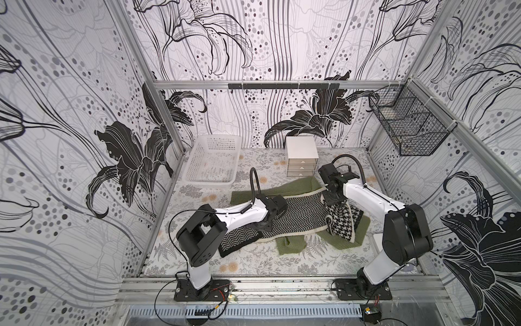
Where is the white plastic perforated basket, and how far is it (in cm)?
(211, 159), 116.9 cm
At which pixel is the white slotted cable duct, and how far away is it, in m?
(199, 311), 0.739 m
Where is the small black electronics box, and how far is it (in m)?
(371, 313), 0.722 m
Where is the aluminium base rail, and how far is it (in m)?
(399, 287), 0.764 m
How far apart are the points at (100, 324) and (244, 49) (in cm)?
114.4
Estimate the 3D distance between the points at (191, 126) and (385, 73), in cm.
102.6
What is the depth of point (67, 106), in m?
0.548
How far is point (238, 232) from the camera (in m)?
0.857
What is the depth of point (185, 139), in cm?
121.5
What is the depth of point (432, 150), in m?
0.768
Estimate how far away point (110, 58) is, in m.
0.702
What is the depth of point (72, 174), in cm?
56.9
